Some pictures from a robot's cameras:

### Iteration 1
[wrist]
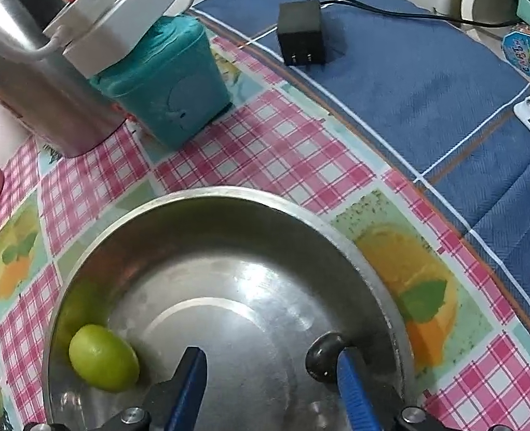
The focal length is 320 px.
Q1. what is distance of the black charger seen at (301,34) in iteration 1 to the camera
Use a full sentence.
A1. Relative to the camera, the black charger seen at (301,34) in iteration 1 sits at a depth of 23.6 centimetres.

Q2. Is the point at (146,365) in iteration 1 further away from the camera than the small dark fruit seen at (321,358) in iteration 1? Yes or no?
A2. Yes.


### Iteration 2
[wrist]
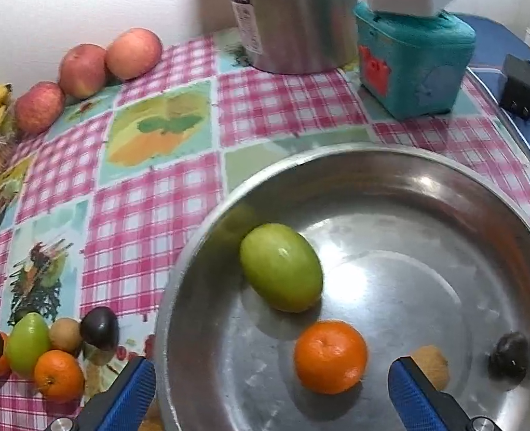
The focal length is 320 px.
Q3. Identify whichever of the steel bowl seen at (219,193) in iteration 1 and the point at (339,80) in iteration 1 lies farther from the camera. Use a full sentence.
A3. Between the steel bowl seen at (219,193) in iteration 1 and the point at (339,80) in iteration 1, the object deeper in the scene is the point at (339,80) in iteration 1.

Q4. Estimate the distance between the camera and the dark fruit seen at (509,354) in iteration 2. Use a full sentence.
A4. From the lens, the dark fruit seen at (509,354) in iteration 2 is about 12.2 centimetres away.

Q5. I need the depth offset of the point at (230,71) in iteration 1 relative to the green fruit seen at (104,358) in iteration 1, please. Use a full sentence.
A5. Relative to the camera, the point at (230,71) in iteration 1 is deeper than the green fruit seen at (104,358) in iteration 1 by 12.7 centimetres.

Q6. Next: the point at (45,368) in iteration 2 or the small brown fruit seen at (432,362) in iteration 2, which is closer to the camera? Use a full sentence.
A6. In the depth comparison of the point at (45,368) in iteration 2 and the small brown fruit seen at (432,362) in iteration 2, the closer one is the small brown fruit seen at (432,362) in iteration 2.

